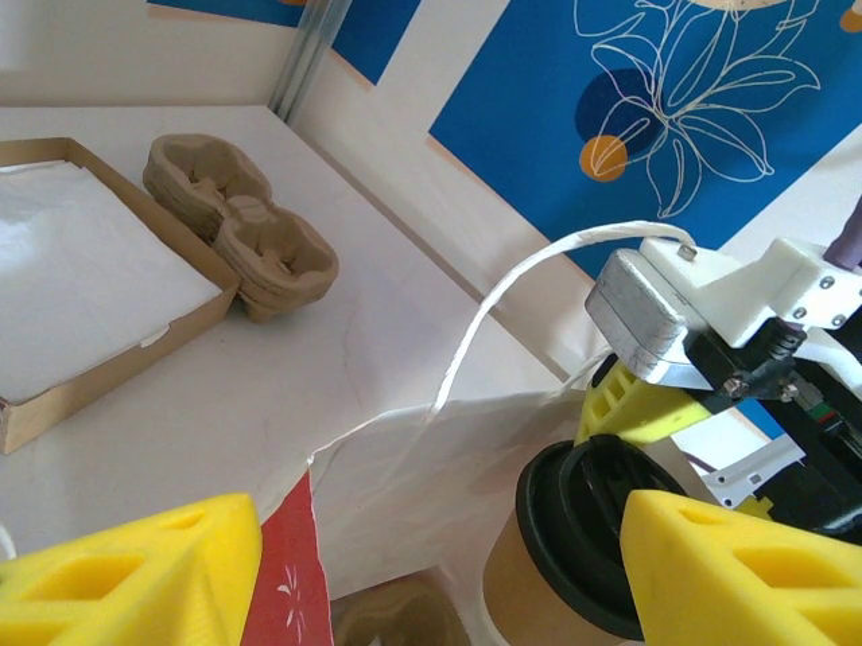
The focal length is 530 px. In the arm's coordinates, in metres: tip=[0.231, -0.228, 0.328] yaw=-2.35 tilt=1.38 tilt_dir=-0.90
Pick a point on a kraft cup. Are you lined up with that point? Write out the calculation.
Kraft cup: pixel (532, 592)
Where the gripper would land if it went straight down: below the image
Gap right in the image: about 0.106 m
Gap up in the image: about 0.052 m
Image right, in the arm's axes = (cos(yaw), sin(yaw)) = (cos(-2.35), sin(-2.35)) = (-0.703, -0.711)
Image up, in the arm's axes = (-sin(yaw), cos(yaw)) = (0.711, -0.703)
Move = gap right * image right + gap up * image up = 0.106 * (-0.703, -0.711) + 0.052 * (0.711, -0.703) = (-0.038, -0.112) m
Goal = tip + move = (0.231, -0.228) + (-0.038, -0.112) = (0.193, -0.340) m
Length of the move = sqrt((-0.038)^2 + (-0.112)^2) = 0.118 m
Lined up (within 0.02 m)? 0.118 >= 0.02, so no
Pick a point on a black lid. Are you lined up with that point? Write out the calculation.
Black lid: pixel (593, 532)
Where the gripper would land if it went straight down: below the image
Gap right in the image: about 0.114 m
Gap up in the image: about 0.064 m
Image right, in the arm's axes = (cos(yaw), sin(yaw)) = (cos(-2.35), sin(-2.35)) = (-0.703, -0.711)
Image up, in the arm's axes = (-sin(yaw), cos(yaw)) = (0.711, -0.703)
Move = gap right * image right + gap up * image up = 0.114 * (-0.703, -0.711) + 0.064 * (0.711, -0.703) = (-0.035, -0.126) m
Goal = tip + move = (0.231, -0.228) + (-0.035, -0.126) = (0.196, -0.354) m
Length of the move = sqrt((-0.035)^2 + (-0.126)^2) = 0.131 m
Lined up (within 0.02 m)? 0.131 >= 0.02, so no
